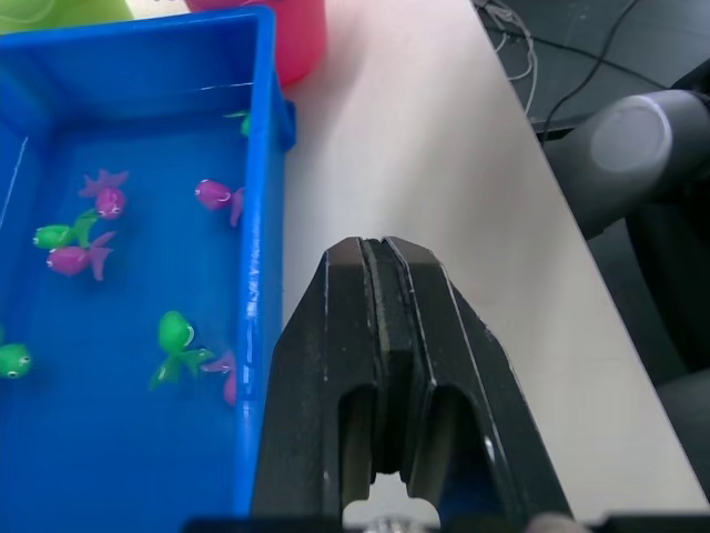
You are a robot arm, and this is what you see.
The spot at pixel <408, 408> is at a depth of 6.3 cm.
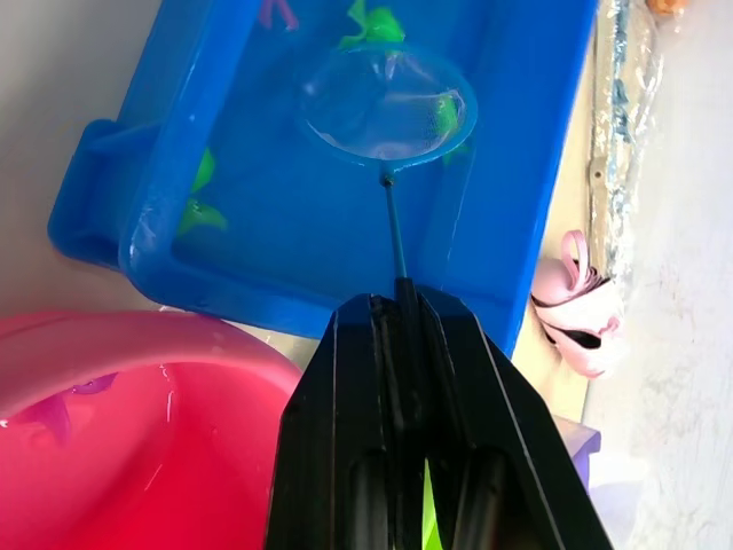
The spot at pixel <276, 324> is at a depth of 13.0 cm.
